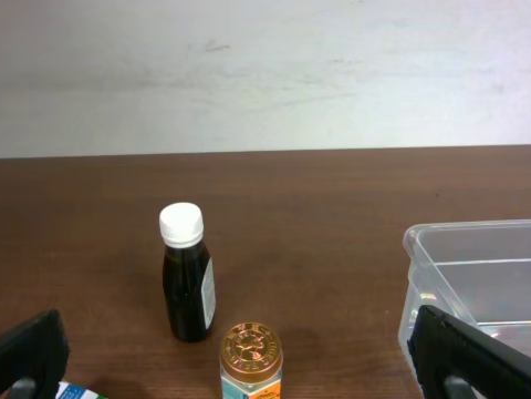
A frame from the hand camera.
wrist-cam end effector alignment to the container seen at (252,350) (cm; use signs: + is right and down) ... (0.8, 11.2)
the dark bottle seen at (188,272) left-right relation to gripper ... left
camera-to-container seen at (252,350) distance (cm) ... 22.5
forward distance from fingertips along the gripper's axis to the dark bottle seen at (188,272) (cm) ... 13.8
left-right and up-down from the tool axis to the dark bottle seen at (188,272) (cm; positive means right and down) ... (-3.8, 8.7)
